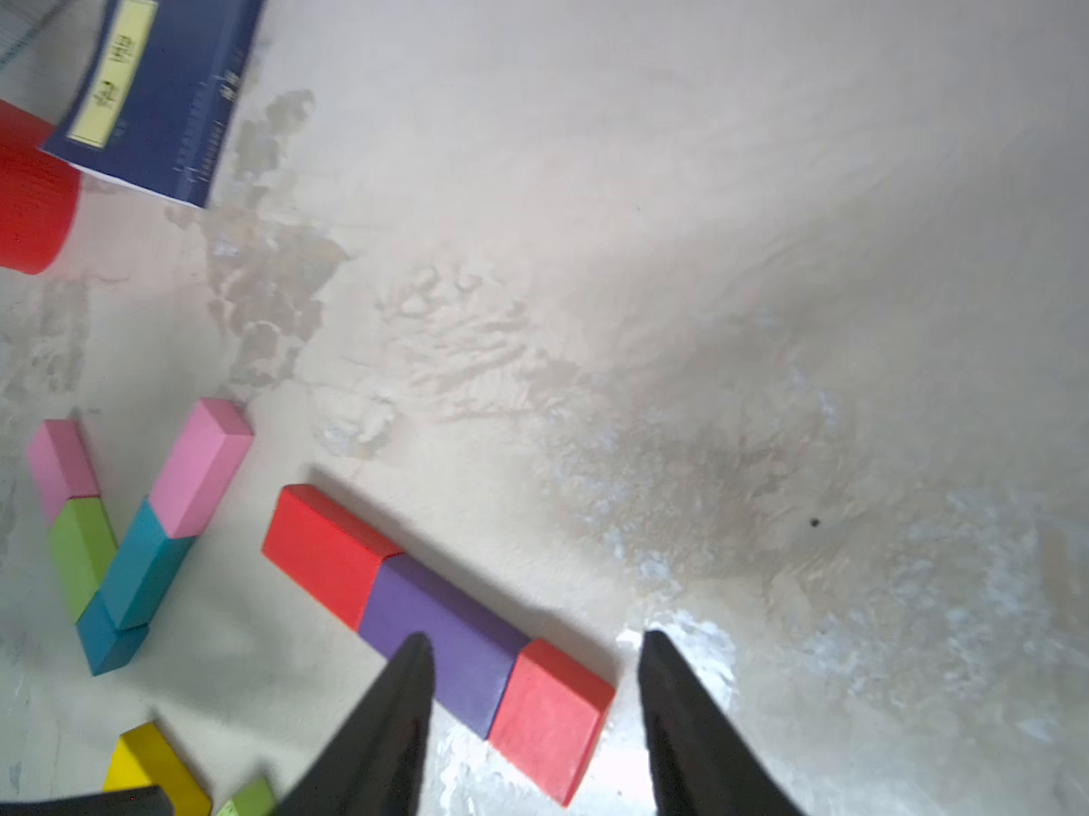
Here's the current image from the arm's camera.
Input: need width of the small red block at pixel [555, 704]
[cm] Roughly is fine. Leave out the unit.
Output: 3
